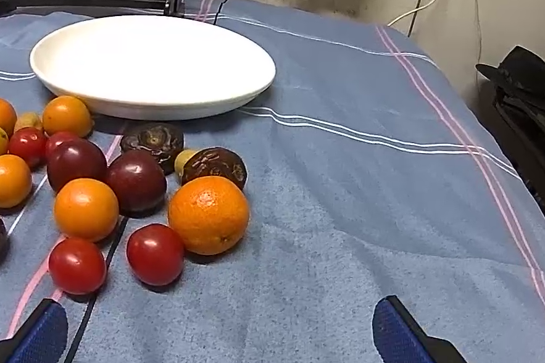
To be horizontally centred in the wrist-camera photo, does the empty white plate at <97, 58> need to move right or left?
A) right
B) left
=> A)
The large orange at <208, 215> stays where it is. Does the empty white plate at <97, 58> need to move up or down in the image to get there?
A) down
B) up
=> A)
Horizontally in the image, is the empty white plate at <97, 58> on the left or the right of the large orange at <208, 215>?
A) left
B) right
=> A)
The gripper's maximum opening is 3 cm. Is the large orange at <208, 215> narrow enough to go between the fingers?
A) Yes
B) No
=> B)
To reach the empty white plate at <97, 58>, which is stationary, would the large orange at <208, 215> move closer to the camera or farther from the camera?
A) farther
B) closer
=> A)
